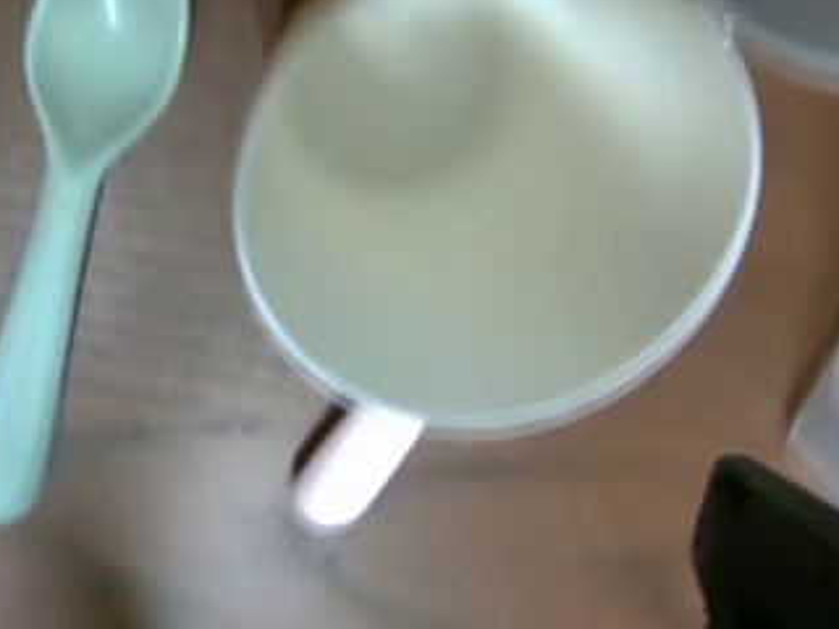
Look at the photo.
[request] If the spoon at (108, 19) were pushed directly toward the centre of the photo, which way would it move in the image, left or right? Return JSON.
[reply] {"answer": "right"}
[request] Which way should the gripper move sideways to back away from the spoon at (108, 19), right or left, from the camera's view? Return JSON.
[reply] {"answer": "right"}
